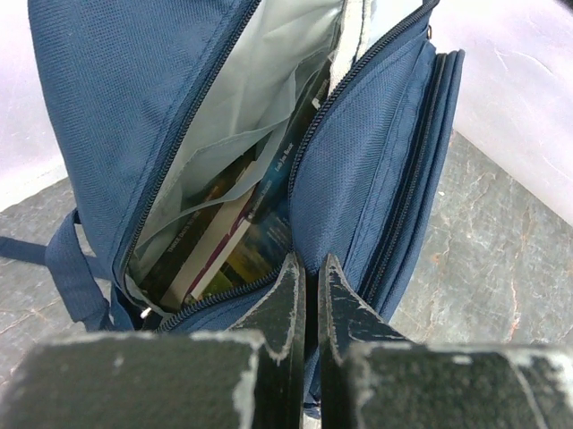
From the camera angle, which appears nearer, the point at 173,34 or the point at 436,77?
the point at 173,34

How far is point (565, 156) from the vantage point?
63.3cm

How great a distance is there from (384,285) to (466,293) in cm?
46.3

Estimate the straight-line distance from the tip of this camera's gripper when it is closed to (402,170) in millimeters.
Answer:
58

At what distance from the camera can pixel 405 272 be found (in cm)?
16.5

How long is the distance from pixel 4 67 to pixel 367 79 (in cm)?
44.9

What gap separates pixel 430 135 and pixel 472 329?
45.5 cm

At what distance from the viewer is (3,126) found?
47.2 cm

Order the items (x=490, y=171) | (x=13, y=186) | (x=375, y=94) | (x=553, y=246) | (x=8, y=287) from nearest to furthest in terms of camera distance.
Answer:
(x=375, y=94), (x=8, y=287), (x=13, y=186), (x=553, y=246), (x=490, y=171)

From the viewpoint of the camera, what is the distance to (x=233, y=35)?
0.15m

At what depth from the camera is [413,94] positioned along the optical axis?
16.7 cm

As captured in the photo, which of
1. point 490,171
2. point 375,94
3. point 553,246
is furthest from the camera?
point 490,171

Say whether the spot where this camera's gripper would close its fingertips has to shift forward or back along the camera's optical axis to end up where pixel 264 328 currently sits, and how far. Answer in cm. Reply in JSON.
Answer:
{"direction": "back", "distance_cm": 6.8}

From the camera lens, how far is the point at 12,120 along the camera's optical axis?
0.48 metres

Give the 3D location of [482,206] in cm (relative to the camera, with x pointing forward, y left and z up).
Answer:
(63.7, -33.6, 1.5)

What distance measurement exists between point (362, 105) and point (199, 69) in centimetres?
6.6

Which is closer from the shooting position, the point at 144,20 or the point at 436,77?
the point at 144,20

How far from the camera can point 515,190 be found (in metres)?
0.67

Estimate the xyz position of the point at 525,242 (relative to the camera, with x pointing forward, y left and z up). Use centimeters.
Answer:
(61.5, -40.1, -4.7)

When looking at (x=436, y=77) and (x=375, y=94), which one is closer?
(x=375, y=94)

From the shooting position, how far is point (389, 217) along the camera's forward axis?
16.6cm

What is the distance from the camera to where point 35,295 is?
46.8cm

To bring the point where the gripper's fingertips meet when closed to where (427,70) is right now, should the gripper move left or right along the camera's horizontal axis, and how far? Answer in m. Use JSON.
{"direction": "right", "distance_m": 0.054}

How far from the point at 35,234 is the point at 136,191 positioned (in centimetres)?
41.3

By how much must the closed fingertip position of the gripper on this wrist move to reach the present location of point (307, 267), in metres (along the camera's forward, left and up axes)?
(-0.020, 0.004, 0.001)

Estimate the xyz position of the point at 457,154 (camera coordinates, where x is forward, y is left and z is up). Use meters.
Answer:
(0.684, -0.314, 0.111)

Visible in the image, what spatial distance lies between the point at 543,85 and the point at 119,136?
26.58 inches
